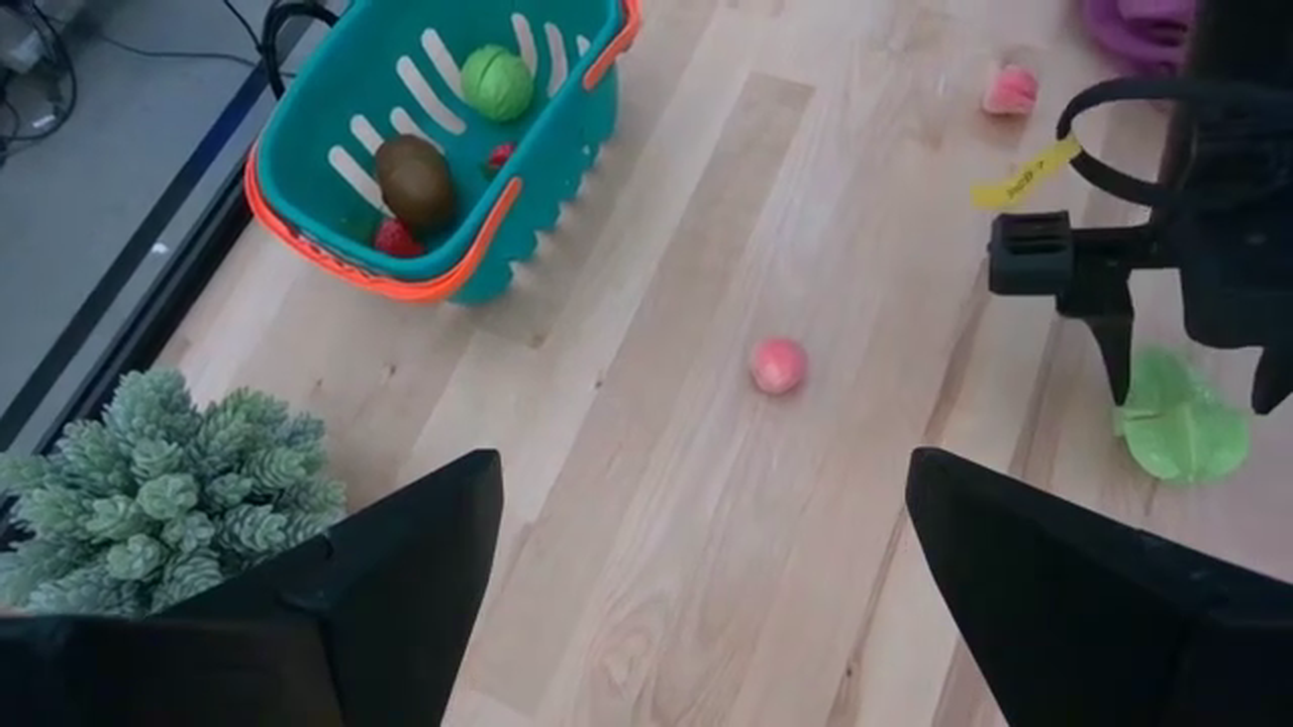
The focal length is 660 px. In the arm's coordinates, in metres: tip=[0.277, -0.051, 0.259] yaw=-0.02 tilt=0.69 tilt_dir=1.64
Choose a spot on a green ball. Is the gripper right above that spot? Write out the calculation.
Green ball: pixel (495, 71)
Where the gripper would land: (710, 566)
Gap right in the picture ≈ -0.133 m
Gap up in the picture ≈ 0.321 m
Picture right, in the arm's axes = (cos(yaw), sin(yaw)) = (cos(-0.02), sin(-0.02)) = (1.000, -0.020)
Picture up, in the arm's axes = (-sin(yaw), cos(yaw)) = (0.020, 1.000)
Move = gap right · picture right + gap up · picture up = -0.133 · (1.000, -0.020) + 0.321 · (0.020, 1.000) = (-0.127, 0.324) m
Goal = tip + move = (0.277, -0.051) + (-0.127, 0.324) = (0.150, 0.273) m
Distance to move = √((-0.127)² + 0.324²) = 0.348 m
Lined up (within 0.02 m)? 0.348 ≥ 0.02, so no
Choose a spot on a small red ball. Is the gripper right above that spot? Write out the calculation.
Small red ball: pixel (778, 364)
Where the gripper would land: (710, 566)
Gap right in the picture ≈ 0.043 m
Gap up in the picture ≈ 0.108 m
Picture right, in the arm's axes = (cos(yaw), sin(yaw)) = (cos(-0.02), sin(-0.02)) = (1.000, -0.020)
Picture up, in the arm's axes = (-sin(yaw), cos(yaw)) = (0.020, 1.000)
Move = gap right · picture right + gap up · picture up = 0.043 · (1.000, -0.020) + 0.108 · (0.020, 1.000) = (0.045, 0.107) m
Goal = tip + move = (0.277, -0.051) + (0.045, 0.107) = (0.322, 0.056) m
Distance to move = √(0.045² + 0.107²) = 0.116 m
Lined up (within 0.02 m)? 0.116 ≥ 0.02, so no
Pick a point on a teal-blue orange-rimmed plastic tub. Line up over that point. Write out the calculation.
Teal-blue orange-rimmed plastic tub: pixel (374, 89)
Where the gripper would land: (710, 566)
Gap right in the picture ≈ -0.208 m
Gap up in the picture ≈ 0.297 m
Picture right, in the arm's axes = (cos(yaw), sin(yaw)) = (cos(-0.02), sin(-0.02)) = (1.000, -0.020)
Picture up, in the arm's axes = (-sin(yaw), cos(yaw)) = (0.020, 1.000)
Move = gap right · picture right + gap up · picture up = -0.208 · (1.000, -0.020) + 0.297 · (0.020, 1.000) = (-0.202, 0.301) m
Goal = tip + move = (0.277, -0.051) + (-0.202, 0.301) = (0.075, 0.250) m
Distance to move = √((-0.202)² + 0.301²) = 0.362 m
Lined up already (within 0.02 m)? 0.362 ≥ 0.02, so no
